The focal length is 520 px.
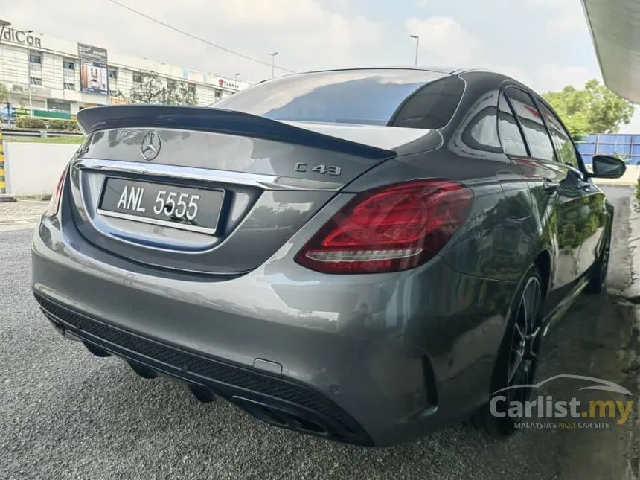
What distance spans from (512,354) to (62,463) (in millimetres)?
1722

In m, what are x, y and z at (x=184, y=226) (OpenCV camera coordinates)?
(-0.42, -0.04, 1.61)

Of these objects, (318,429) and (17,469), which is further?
(17,469)

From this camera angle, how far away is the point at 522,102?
8.78 ft

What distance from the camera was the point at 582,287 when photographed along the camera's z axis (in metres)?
3.57

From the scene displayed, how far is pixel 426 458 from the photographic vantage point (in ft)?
6.66

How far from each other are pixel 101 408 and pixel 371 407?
1.40m

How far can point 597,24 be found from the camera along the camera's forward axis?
9312 millimetres

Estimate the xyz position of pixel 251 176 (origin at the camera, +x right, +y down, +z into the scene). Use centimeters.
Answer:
(-20, -18, 150)

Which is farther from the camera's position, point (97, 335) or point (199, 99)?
point (199, 99)

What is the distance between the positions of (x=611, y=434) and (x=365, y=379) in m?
1.61

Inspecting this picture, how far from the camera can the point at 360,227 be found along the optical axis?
141 centimetres

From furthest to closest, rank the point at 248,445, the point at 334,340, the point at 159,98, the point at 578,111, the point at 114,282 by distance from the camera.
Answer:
the point at 578,111, the point at 159,98, the point at 248,445, the point at 114,282, the point at 334,340

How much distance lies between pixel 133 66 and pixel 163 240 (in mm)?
74474

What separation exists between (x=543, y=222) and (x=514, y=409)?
0.81 m

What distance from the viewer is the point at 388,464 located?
1.97 m

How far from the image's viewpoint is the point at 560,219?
2535 mm

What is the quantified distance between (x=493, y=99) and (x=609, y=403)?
1628 millimetres

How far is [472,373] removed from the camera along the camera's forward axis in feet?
5.32

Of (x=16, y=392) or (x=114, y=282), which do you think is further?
(x=16, y=392)

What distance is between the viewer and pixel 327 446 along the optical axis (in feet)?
6.78

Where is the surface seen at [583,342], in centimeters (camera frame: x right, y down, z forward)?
(174, 68, 341)

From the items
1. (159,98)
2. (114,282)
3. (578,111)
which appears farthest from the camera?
(578,111)
